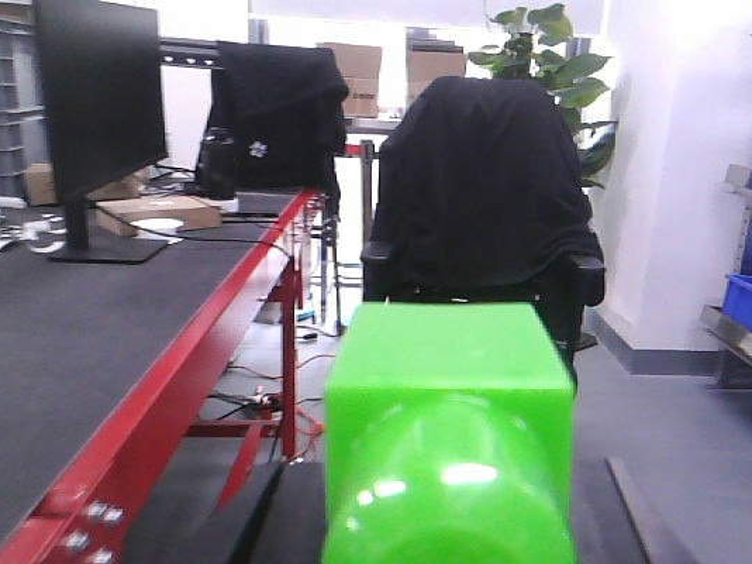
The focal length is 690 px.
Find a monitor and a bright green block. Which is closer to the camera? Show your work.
Monitor: at (99, 48), depth ≈ 127.7 cm
Bright green block: at (449, 556), depth ≈ 7.6 cm
Comparison: 7.6 < 127.7
Closer to the camera: bright green block
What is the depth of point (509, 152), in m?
1.95
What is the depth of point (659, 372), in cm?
283.9
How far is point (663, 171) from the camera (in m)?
2.60
